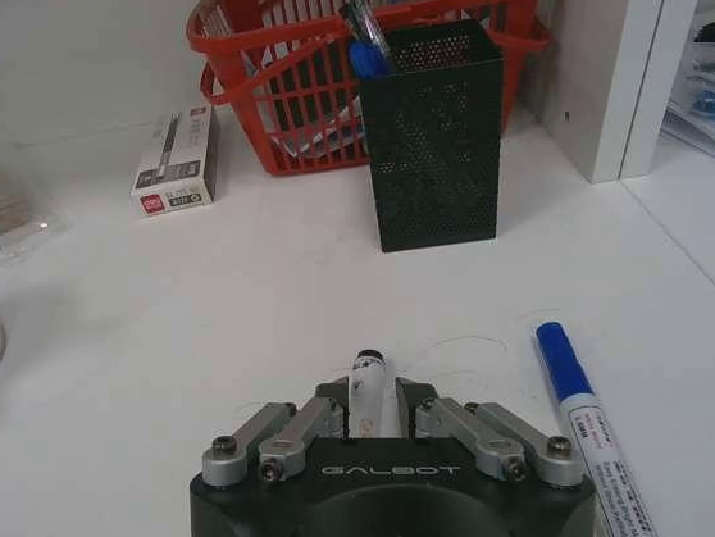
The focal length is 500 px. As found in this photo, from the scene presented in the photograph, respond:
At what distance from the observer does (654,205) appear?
0.314 meters

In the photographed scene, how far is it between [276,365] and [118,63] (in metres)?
0.383

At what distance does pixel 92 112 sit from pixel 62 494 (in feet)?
1.356

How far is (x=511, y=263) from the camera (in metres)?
0.294

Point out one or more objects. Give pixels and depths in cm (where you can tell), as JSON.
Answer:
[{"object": "red basket", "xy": [281, 45], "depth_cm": 31.8}, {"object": "black mesh pen holder", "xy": [438, 141]}, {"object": "small flat box", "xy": [177, 160], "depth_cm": 39.9}, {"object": "blue pen", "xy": [588, 441], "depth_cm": 19.6}]

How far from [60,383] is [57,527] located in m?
0.084

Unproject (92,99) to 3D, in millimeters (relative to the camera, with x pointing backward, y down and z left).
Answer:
(-500, -170, 266)

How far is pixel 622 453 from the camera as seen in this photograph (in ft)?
0.665

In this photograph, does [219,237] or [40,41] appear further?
[40,41]

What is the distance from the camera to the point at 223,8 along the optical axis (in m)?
0.422

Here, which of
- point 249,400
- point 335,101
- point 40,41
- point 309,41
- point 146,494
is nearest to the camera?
point 146,494

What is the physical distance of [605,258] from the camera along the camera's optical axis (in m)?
0.286

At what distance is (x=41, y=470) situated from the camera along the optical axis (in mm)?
230

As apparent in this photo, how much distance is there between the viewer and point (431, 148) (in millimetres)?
269

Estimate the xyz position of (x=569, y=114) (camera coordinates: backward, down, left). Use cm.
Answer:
(-35.6, -10.8, -14.9)

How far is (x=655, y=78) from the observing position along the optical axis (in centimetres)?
29.6

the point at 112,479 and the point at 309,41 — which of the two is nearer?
the point at 112,479

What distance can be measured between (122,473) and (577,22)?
1.205 ft
